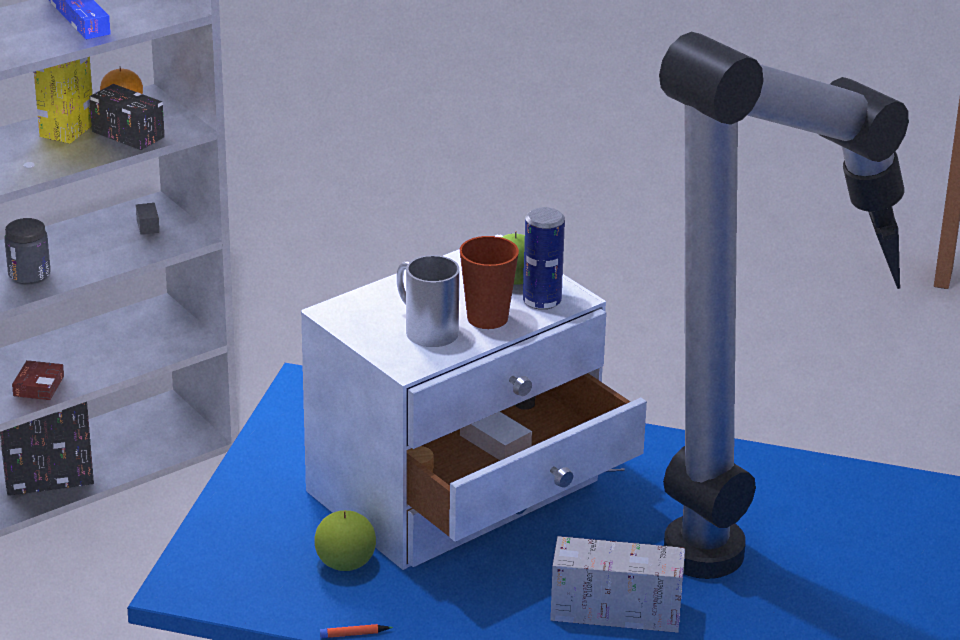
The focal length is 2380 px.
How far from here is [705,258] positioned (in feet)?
9.673

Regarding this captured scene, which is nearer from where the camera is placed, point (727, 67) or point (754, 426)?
point (727, 67)

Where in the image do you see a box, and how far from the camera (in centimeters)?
(617, 584), 308.9 centimeters

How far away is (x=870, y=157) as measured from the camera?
3.083 meters

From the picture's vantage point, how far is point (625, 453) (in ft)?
10.680

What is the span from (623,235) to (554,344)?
2399 millimetres

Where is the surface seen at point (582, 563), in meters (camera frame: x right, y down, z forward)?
(0.133, 0.316, 3.091)

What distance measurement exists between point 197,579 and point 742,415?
1.986 metres

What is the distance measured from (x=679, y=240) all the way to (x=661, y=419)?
0.749 m

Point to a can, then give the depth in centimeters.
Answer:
[543, 258], 318.3 centimeters

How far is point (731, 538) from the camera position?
3.237 meters

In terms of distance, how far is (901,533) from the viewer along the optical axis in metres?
3.311

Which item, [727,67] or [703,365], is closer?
[727,67]

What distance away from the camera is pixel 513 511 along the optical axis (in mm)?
3155

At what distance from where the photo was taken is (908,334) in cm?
522.9

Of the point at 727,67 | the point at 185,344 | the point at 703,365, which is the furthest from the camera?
the point at 185,344

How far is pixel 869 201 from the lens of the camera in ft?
10.367

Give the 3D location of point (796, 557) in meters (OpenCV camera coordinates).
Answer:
(0.433, 0.325, 3.260)

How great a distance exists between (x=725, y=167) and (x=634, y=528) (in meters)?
0.649
